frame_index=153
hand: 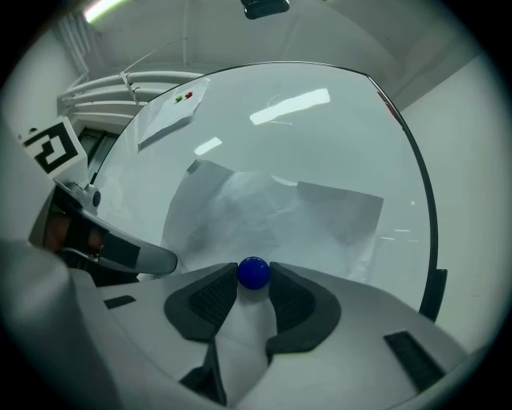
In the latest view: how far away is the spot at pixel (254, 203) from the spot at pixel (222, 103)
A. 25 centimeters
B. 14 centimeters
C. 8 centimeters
A.
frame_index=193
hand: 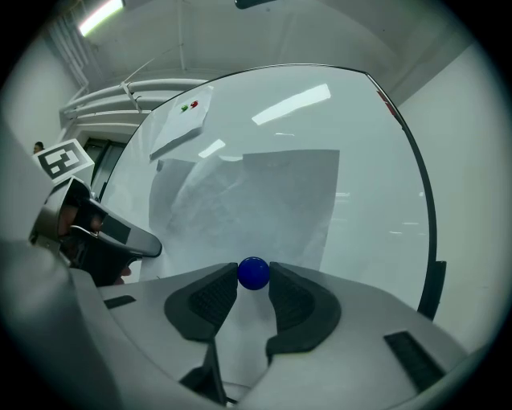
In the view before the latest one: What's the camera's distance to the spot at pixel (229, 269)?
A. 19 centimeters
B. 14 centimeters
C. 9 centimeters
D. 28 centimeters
C.
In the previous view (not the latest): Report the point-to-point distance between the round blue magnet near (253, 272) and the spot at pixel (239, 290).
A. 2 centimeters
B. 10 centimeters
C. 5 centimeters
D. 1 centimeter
A.
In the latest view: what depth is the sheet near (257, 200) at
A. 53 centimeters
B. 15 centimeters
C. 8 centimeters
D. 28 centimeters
B.
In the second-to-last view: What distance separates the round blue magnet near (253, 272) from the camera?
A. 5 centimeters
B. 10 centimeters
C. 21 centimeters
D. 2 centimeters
B.
